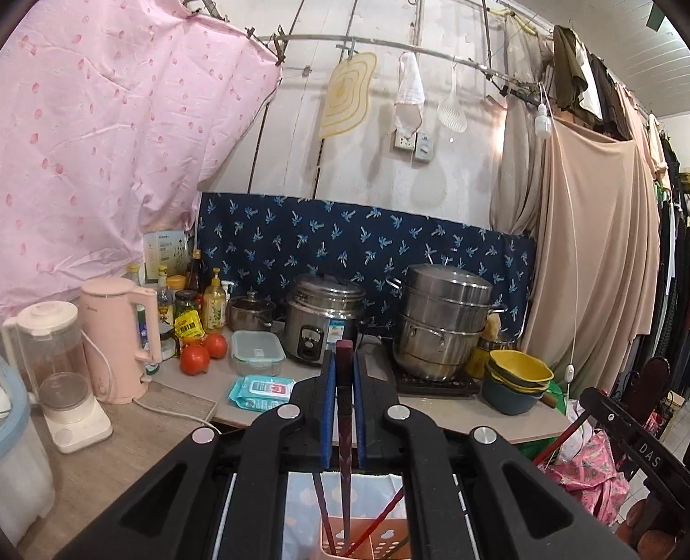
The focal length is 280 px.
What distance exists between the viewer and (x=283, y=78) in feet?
3.340

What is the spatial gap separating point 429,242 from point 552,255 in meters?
0.554

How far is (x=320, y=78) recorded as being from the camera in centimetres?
102.8

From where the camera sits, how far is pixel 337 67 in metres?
0.897

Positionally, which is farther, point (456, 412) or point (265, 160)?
point (265, 160)

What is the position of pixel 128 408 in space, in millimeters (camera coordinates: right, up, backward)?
(-448, -264, -400)

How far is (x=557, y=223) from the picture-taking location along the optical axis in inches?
35.68

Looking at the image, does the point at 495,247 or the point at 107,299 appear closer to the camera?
the point at 107,299

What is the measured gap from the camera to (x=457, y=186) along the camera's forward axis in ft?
3.737

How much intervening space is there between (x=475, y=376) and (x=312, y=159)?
1.080 meters

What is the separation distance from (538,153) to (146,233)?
1.604m

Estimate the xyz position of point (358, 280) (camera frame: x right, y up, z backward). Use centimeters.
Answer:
(5.2, -0.2, -108.9)

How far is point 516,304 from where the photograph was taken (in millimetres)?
999

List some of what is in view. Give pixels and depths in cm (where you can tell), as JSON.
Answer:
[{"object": "steel steamer pot", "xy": [442, 320], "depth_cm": 72.5}, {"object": "counter", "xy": [457, 411], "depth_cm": 68.9}, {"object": "dark maroon chopstick", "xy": [344, 425]}, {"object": "blender", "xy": [61, 376]}, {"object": "pink kettle", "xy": [115, 334], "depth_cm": 39.1}, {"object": "rice cooker", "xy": [323, 317], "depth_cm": 80.0}]

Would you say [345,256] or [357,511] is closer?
[357,511]

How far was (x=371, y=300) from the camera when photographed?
1.126 metres

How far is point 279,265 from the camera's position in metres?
1.089

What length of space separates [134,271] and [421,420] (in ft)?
3.024
